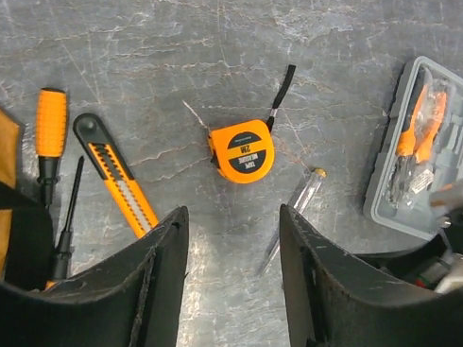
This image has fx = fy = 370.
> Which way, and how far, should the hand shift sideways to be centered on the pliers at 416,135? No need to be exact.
My estimate is 21 cm right.
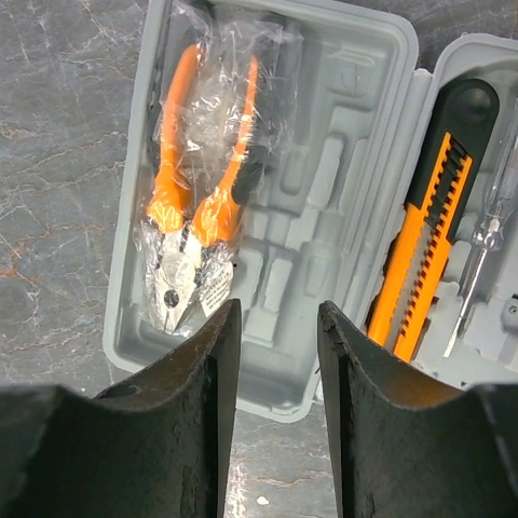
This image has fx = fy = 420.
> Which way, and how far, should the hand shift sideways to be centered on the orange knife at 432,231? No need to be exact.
My estimate is 7 cm right.
